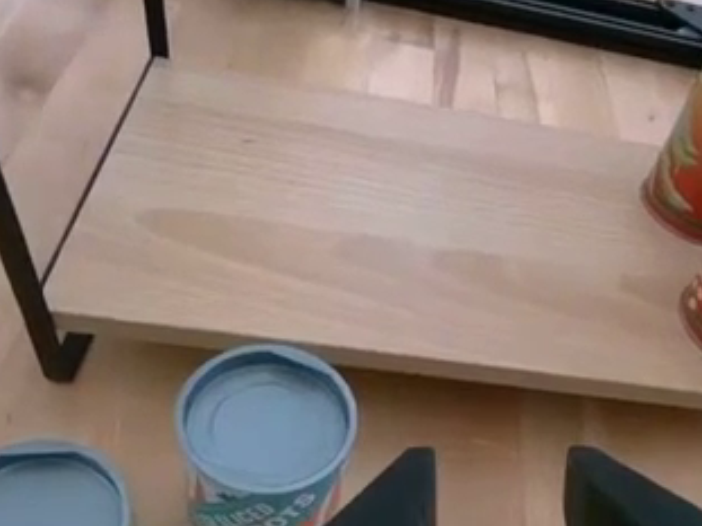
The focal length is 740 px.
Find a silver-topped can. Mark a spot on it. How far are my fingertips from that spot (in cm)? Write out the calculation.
Where the fingertips would meet: pixel (511, 492), depth ≈ 10.9 cm
Silver-topped can: pixel (267, 416), depth ≈ 27.0 cm
Ahead = object depth - fingertip depth = 27.0 - 10.9 = 16.1 cm
Right of the fingertips ≈ -7.4 cm
Down from the fingertips ≈ -0.1 cm
Straight-line distance = √(ahead² + right² + down²) = √(16.1² + (-7.4)² + (-0.1)²) = 17.7 cm
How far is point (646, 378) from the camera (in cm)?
33.0
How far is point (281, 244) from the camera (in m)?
0.336
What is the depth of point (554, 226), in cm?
38.5
